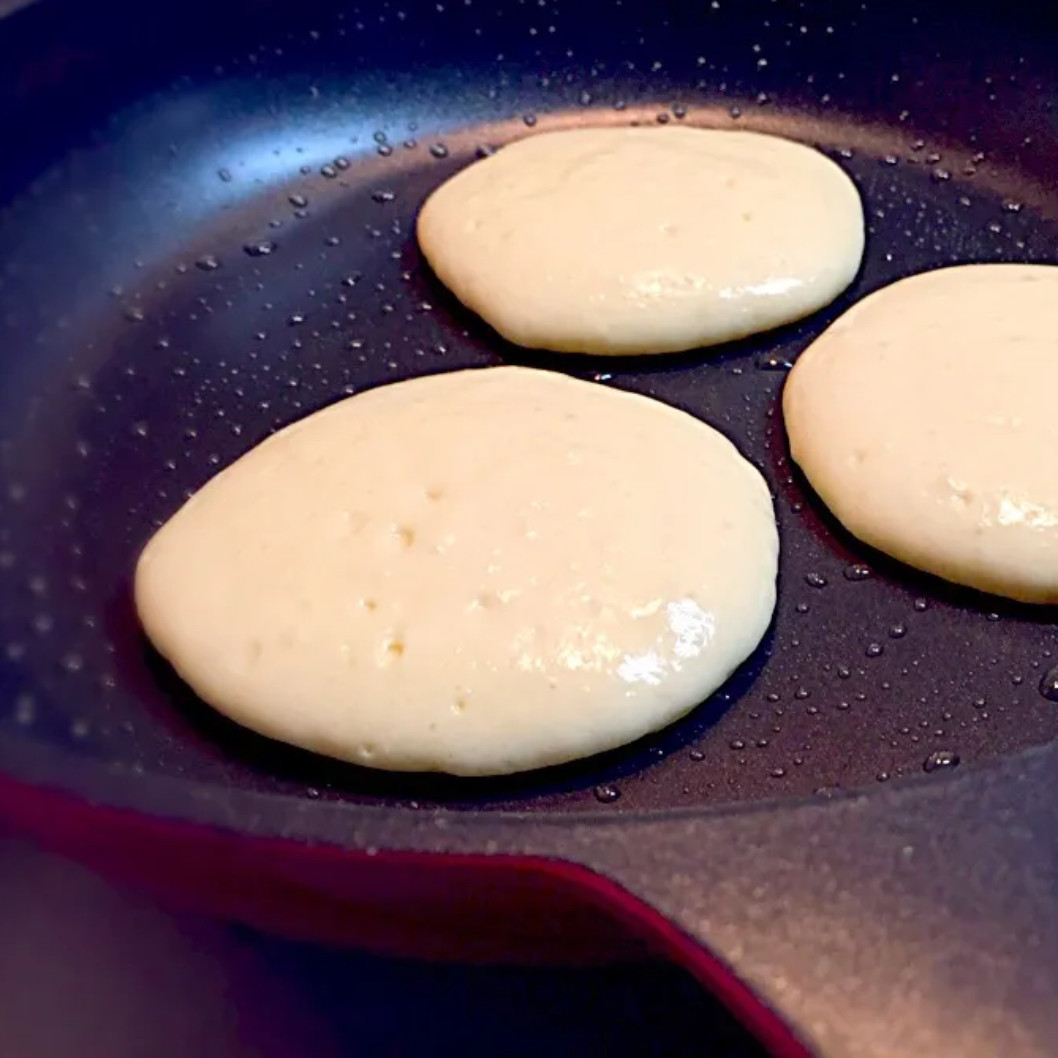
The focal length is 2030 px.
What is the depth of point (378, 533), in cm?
32.8
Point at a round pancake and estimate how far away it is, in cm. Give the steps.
Pixel: (468, 576)
Opposite edges: (136, 600), (772, 547)
Size in the image = √((772 − 136)² + (600 − 547)²) = 638 px
Actual size ≈ 10.2 cm
Depth = focal length × actual size / size in the image = 2030 × 10.2 / 638 = 32.5 cm
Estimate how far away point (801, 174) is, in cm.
40.4
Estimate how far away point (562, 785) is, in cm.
31.4
